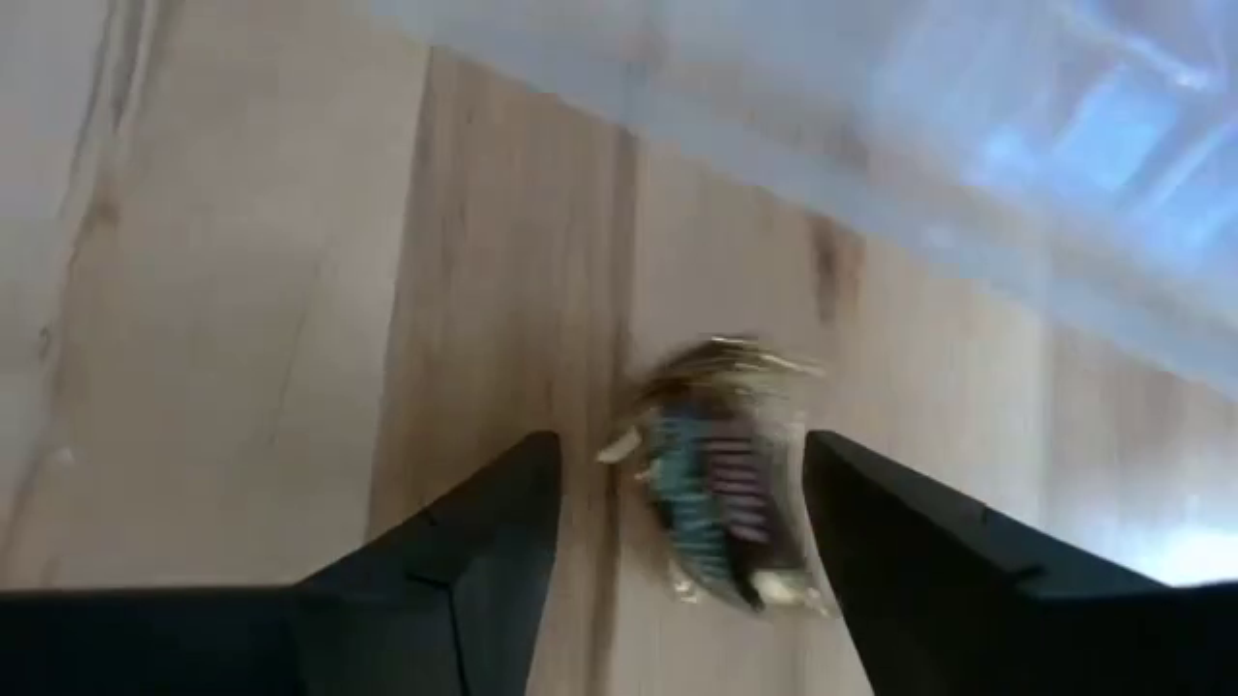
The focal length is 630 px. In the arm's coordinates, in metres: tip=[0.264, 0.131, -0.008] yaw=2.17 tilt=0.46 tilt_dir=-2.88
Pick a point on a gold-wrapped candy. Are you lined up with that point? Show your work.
Gold-wrapped candy: at (720, 493)
Going straight down, the gripper lands at: (691, 455)
Gap right in the picture ≈ 0.004 m
Gap up in the picture ≈ -0.006 m
Picture right, in the arm's axes = (cos(yaw), sin(yaw)) = (cos(2.17), sin(2.17)) = (-0.564, 0.826)
Picture up, in the arm's axes = (-sin(yaw), cos(yaw)) = (-0.826, -0.564)
Move = gap right × picture right + gap up × picture up = 0.004 × (-0.564, 0.826) + (-0.006) × (-0.826, -0.564) = (0.003, 0.007) m
Goal = tip + move = (0.264, 0.131) + (0.003, 0.007) = (0.267, 0.138) m
Distance to move = √(0.003² + 0.007²) = 0.008 m
Lined up (within 0.02 m)? 0.008 < 0.02, so yes
